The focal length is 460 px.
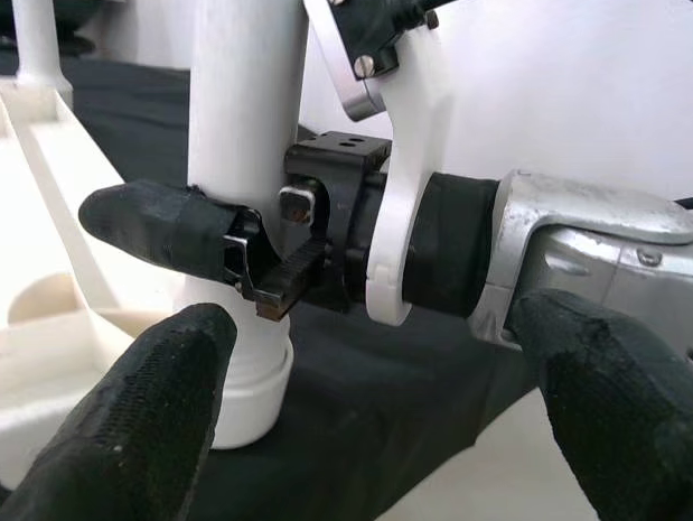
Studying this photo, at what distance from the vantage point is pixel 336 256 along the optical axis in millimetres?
149

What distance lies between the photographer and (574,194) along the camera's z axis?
0.129 m

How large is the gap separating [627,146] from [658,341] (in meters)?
0.441

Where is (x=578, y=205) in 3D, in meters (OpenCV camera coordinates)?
(0.064, -0.015, 0.125)

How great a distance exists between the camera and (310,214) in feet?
0.489

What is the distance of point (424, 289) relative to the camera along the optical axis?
143 millimetres

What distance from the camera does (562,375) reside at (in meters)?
0.081

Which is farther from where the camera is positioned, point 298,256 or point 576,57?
point 576,57

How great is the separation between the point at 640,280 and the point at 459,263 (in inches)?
1.85

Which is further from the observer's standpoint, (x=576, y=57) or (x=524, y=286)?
(x=576, y=57)

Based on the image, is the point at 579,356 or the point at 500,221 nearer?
the point at 579,356

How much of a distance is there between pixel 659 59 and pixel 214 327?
482 mm

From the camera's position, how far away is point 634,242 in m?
0.119

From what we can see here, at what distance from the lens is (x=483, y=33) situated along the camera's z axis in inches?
19.99

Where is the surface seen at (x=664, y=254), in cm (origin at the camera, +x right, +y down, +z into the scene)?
(8.3, -0.1, 11.7)

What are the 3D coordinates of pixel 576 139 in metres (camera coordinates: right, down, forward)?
(0.236, -0.124, 0.464)

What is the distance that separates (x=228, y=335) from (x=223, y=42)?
0.096 m

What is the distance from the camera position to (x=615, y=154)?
1.451ft

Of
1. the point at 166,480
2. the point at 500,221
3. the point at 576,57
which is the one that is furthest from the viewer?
the point at 576,57

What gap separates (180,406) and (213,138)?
0.335ft

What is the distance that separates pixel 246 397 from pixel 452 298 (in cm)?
11.0

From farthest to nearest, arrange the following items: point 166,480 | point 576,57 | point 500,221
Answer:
point 576,57 > point 500,221 > point 166,480

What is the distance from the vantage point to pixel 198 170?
0.510 feet
